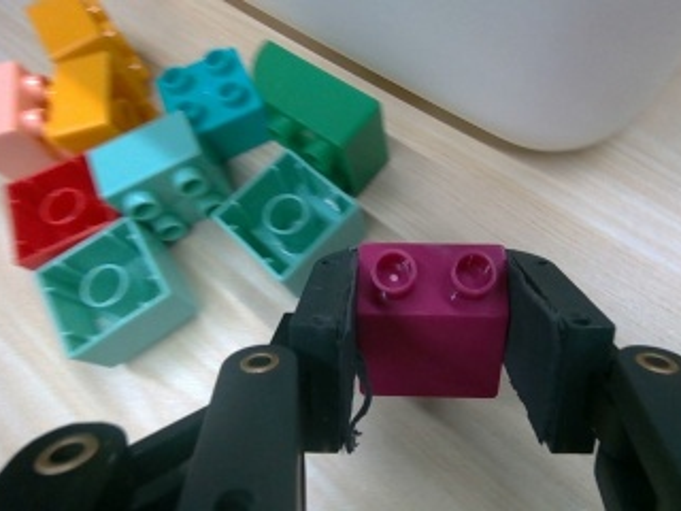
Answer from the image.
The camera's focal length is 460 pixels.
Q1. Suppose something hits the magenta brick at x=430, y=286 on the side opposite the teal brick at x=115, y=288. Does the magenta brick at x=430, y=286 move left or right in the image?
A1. left

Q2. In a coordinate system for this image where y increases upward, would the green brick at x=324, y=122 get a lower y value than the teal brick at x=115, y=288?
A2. no

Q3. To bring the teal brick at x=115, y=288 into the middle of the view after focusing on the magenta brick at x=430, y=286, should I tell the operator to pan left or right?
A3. left

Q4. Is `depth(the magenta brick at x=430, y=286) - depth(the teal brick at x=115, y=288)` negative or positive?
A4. negative

